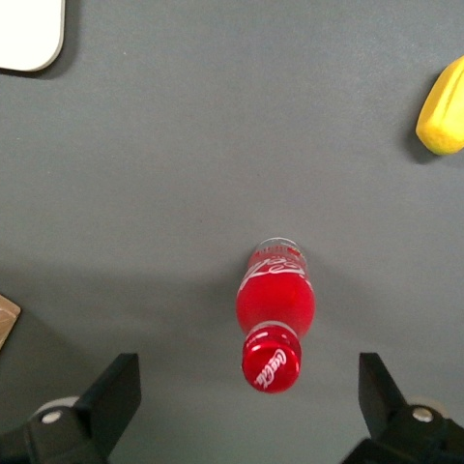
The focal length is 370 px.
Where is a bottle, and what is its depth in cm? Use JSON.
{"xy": [275, 299], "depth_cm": 21.2}
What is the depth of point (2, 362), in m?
0.371
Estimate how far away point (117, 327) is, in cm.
36.2
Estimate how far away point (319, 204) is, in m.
0.338
